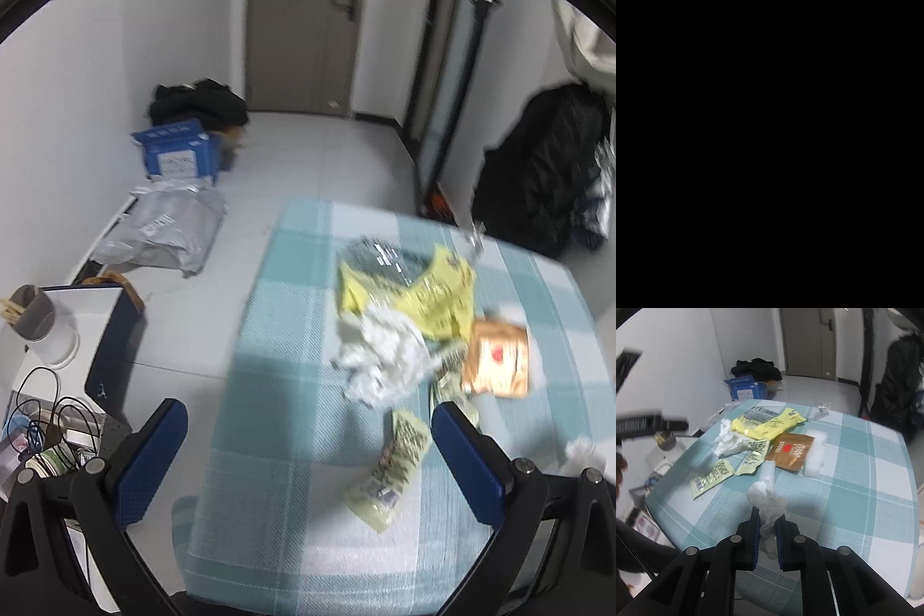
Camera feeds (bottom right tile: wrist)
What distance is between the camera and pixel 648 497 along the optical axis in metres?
0.193

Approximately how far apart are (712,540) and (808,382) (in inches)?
82.75

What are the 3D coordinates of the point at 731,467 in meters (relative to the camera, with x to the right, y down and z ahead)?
(-0.058, 0.008, 0.213)

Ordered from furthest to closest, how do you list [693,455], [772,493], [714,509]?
1. [693,455]
2. [714,509]
3. [772,493]

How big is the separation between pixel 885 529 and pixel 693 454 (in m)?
0.335

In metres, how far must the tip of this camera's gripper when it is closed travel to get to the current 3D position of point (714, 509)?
0.089

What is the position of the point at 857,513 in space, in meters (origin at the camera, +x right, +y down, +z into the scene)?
(0.108, 0.061, 0.147)

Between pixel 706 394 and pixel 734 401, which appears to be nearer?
pixel 706 394

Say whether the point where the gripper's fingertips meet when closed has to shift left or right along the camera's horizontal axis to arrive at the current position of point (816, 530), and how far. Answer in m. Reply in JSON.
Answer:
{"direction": "right", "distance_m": 0.053}

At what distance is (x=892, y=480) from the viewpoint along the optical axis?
16.6 centimetres

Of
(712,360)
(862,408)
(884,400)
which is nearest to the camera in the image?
(884,400)

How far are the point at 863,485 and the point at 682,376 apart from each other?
108.3 centimetres

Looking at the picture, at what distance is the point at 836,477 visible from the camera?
187 millimetres

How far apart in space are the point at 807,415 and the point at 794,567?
29.5 centimetres

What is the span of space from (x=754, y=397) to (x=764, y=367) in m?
0.297

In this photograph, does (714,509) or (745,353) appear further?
(745,353)

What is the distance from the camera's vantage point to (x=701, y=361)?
803 millimetres

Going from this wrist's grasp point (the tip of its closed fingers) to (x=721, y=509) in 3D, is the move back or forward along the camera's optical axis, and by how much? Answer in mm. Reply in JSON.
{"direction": "forward", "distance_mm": 46}

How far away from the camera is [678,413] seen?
2.631 feet

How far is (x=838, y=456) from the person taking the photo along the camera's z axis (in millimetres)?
214

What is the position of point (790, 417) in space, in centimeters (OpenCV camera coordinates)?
(3.8, -8.3, 26.3)

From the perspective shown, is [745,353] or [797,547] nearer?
[797,547]

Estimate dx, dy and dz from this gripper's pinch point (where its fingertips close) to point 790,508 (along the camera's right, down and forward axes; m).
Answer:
(0.024, 0.010, 0.039)

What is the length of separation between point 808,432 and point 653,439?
0.880 meters

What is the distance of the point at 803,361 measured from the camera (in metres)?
1.864

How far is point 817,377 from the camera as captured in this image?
1.965m

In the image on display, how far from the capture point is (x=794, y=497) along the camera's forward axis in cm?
17.6
